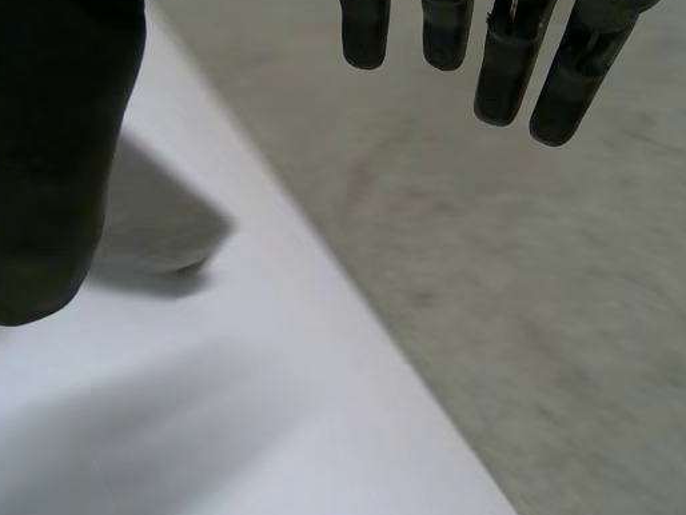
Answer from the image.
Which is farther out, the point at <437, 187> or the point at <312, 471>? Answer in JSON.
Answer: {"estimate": "point at <437, 187>"}
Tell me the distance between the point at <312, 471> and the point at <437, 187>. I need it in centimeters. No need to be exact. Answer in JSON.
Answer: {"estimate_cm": 38}
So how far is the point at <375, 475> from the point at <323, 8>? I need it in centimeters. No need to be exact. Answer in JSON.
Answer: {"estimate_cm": 60}
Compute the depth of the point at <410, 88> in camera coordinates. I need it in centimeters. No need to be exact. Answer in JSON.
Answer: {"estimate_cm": 69}
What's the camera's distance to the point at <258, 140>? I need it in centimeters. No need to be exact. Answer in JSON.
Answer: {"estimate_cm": 79}
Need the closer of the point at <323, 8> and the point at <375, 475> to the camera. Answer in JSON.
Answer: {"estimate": "point at <375, 475>"}
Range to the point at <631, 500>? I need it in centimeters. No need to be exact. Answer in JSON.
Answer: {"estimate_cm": 61}
